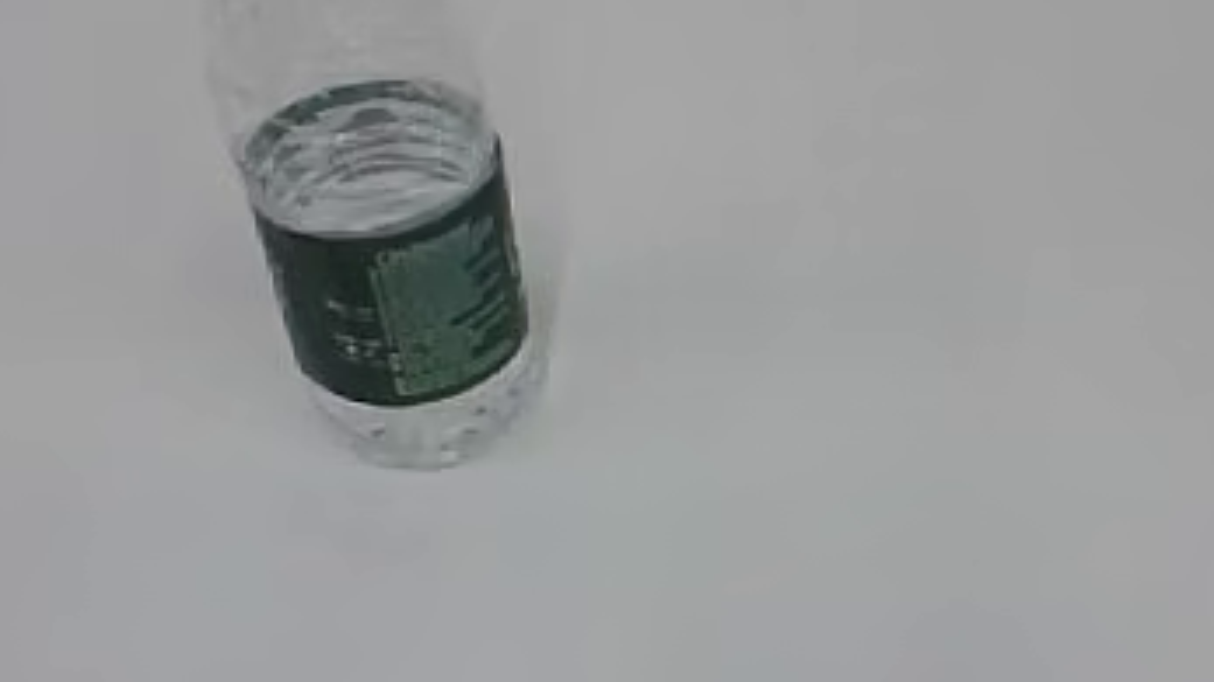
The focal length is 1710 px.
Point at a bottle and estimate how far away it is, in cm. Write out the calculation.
Pixel: (344, 78)
Opposite edges: (237, 159), (477, 84)
Size in the image = √((477 - 237)² + (159 - 84)²) = 251 px
Real size ≈ 5.5 cm
Distance = focal length · real size / size in the image = 1710 · 5.5 / 251 = 37.5 cm
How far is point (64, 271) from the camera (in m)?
0.49
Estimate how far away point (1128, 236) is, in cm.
49.3
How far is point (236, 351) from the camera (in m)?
0.47
